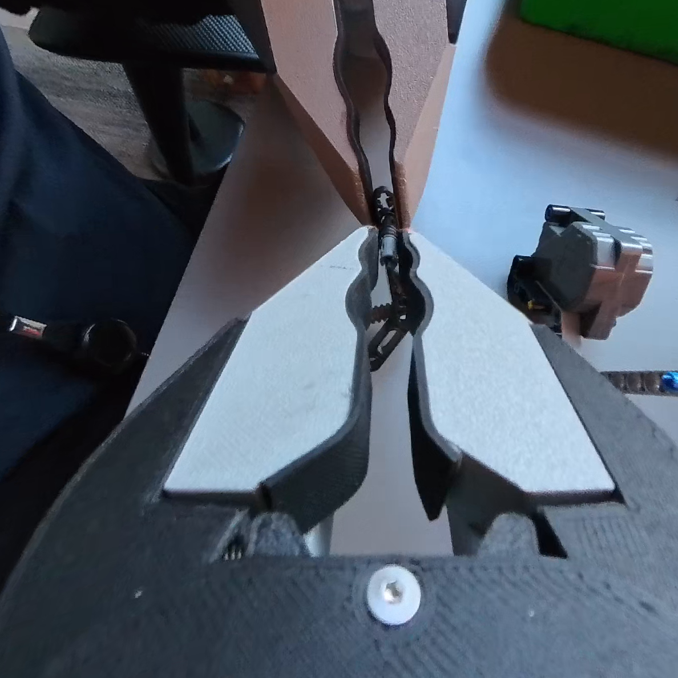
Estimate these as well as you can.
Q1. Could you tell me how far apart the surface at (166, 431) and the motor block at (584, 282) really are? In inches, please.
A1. 5 inches

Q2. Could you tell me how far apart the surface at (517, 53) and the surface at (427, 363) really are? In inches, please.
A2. 10 inches

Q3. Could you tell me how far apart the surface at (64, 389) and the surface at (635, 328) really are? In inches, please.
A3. 11 inches

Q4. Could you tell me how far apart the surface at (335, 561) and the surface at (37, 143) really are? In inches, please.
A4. 11 inches

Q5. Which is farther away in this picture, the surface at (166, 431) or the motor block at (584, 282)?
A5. the motor block at (584, 282)

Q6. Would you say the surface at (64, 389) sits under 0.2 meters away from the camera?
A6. no

